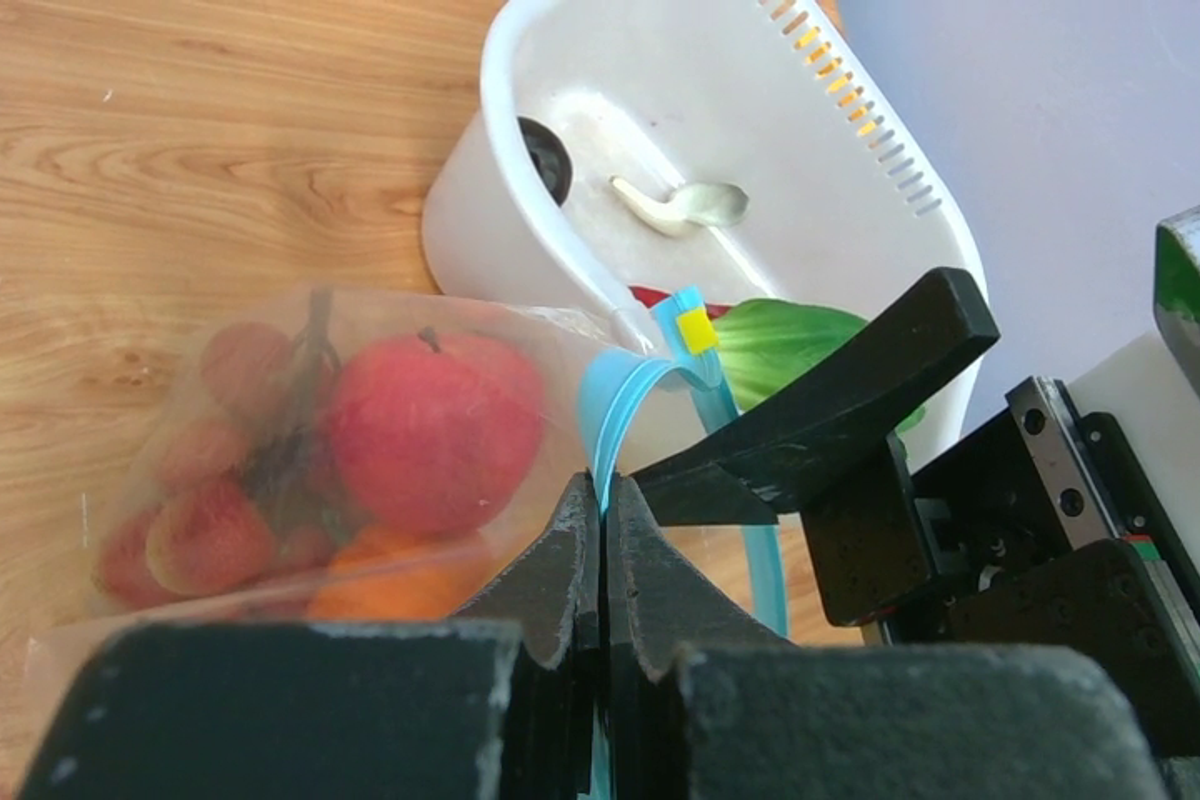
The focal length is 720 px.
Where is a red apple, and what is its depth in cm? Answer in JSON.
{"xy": [434, 425], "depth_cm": 23.7}
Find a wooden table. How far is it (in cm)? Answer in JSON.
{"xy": [94, 167], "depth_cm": 32.7}
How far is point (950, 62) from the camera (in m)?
0.740
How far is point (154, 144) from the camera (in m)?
0.344
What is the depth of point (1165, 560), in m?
0.139
